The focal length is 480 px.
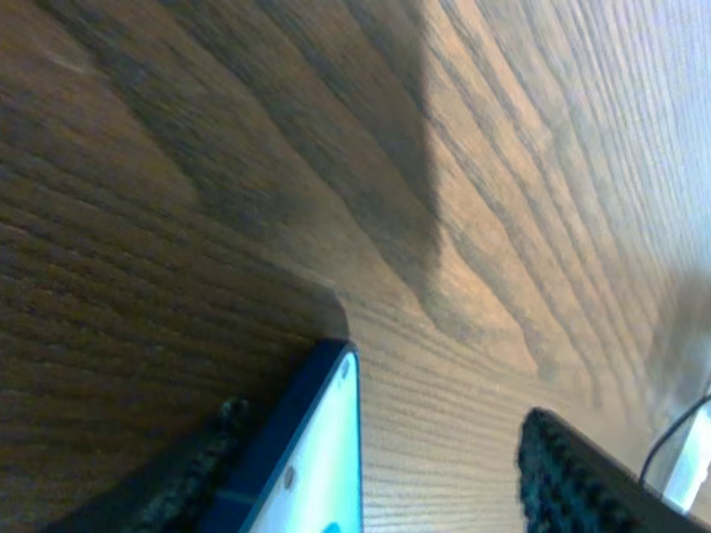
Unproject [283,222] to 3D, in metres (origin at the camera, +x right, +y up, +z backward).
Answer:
(-0.013, 0.008, -0.093)

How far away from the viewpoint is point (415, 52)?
101mm

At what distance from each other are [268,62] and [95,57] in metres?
0.026

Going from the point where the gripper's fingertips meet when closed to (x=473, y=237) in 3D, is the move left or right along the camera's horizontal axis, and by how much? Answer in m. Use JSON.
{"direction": "right", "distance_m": 0.029}

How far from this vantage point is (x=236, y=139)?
82mm

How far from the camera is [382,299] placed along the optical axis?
0.117 metres

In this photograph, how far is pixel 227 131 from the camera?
8.0 centimetres

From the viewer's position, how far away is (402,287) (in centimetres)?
12.1

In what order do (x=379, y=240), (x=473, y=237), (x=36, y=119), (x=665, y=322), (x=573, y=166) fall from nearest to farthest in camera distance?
(x=36, y=119) < (x=379, y=240) < (x=473, y=237) < (x=573, y=166) < (x=665, y=322)

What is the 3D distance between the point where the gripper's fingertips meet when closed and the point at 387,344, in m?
0.032

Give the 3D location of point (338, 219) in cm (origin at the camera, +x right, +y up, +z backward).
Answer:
(-0.3, 1.0, -10.1)

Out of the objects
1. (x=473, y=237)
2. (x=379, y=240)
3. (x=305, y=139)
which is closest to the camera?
(x=305, y=139)

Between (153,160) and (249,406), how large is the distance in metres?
0.052

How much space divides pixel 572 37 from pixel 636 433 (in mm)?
326

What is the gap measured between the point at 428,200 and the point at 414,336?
3.7 cm

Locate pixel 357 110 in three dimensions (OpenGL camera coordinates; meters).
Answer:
(0.001, 0.031, -0.096)

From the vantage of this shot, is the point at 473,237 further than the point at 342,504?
Yes

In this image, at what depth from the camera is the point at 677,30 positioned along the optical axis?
0.614 ft

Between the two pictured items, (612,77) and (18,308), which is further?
(612,77)

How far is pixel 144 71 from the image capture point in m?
0.070

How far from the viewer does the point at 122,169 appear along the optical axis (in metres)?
0.072

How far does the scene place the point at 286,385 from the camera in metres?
0.104

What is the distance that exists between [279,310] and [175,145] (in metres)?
0.037

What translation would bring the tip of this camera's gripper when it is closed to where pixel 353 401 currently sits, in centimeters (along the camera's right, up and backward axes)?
(-0.5, 0.3, -1.4)

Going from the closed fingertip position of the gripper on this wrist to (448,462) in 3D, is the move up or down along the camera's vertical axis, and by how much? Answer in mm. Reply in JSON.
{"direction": "down", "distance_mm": 34}

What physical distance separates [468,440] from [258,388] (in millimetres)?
99

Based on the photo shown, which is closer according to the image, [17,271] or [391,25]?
[17,271]
